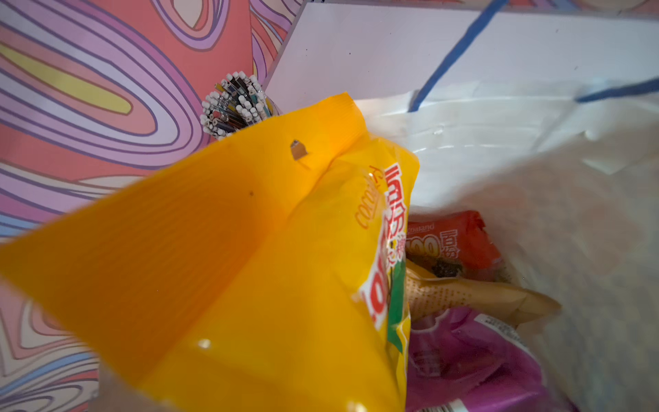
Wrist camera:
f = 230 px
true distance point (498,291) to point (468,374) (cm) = 8
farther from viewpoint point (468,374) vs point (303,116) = point (468,374)
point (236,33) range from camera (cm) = 46
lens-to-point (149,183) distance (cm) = 5
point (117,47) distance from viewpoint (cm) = 33
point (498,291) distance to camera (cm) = 20
